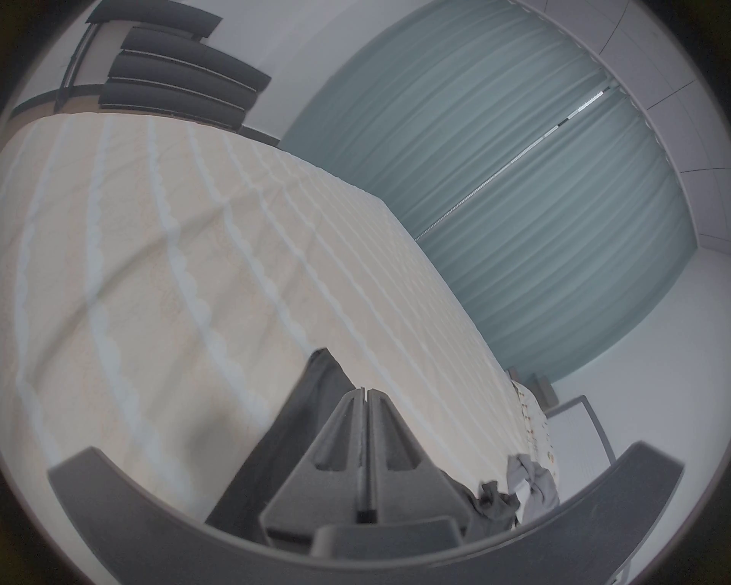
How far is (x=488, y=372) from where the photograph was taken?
720 mm

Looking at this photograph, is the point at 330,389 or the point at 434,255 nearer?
the point at 330,389

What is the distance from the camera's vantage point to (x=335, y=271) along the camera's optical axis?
1.045ft

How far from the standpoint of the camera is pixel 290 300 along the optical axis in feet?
0.709

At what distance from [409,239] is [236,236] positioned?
920mm

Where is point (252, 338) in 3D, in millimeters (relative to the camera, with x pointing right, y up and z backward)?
(-100, -40, -158)

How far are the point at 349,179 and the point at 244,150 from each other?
128.4 centimetres

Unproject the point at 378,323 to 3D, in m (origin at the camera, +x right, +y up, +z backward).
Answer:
(0.021, -0.050, -0.324)

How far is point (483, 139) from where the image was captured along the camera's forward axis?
98.4 centimetres

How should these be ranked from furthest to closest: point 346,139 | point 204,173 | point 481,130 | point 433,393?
point 346,139
point 481,130
point 433,393
point 204,173

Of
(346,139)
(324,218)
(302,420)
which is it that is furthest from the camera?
(346,139)

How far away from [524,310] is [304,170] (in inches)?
62.43

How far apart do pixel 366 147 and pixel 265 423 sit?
67.18 inches

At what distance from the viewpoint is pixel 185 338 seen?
11.4cm

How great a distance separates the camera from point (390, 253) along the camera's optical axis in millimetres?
598

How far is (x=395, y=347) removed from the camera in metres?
0.320

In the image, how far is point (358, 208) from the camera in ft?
2.134

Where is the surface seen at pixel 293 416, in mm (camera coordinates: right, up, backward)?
(-59, -102, -141)

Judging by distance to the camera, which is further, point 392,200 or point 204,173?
point 392,200

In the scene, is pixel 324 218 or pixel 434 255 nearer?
pixel 324 218

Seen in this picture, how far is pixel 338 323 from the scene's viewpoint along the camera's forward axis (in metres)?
0.254

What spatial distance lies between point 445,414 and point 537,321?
4.737 feet

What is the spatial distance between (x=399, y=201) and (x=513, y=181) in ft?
2.617
